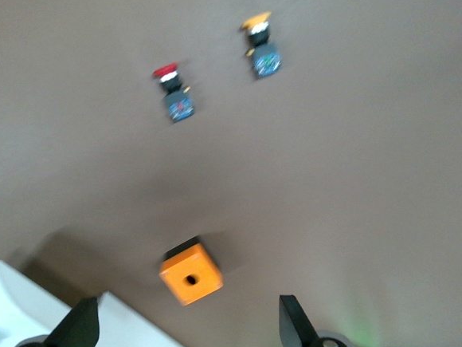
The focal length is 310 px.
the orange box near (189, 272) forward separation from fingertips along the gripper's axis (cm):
33.4
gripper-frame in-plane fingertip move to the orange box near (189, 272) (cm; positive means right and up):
(-1.7, -11.6)
